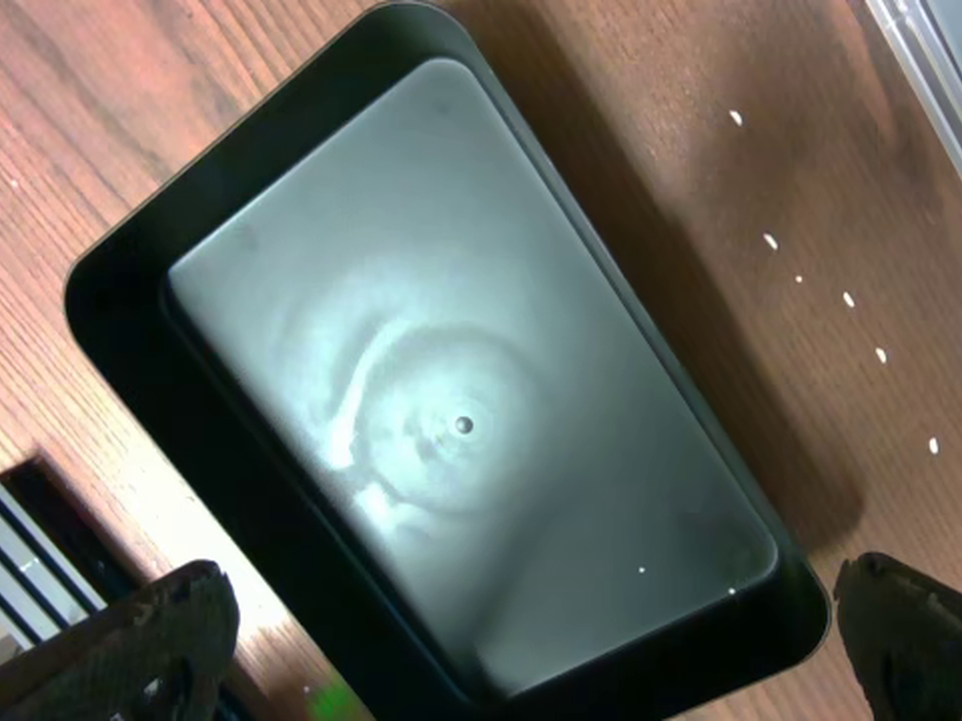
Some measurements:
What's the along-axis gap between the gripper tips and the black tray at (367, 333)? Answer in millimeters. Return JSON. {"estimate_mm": 177}
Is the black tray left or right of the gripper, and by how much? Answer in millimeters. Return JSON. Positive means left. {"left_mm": 67}
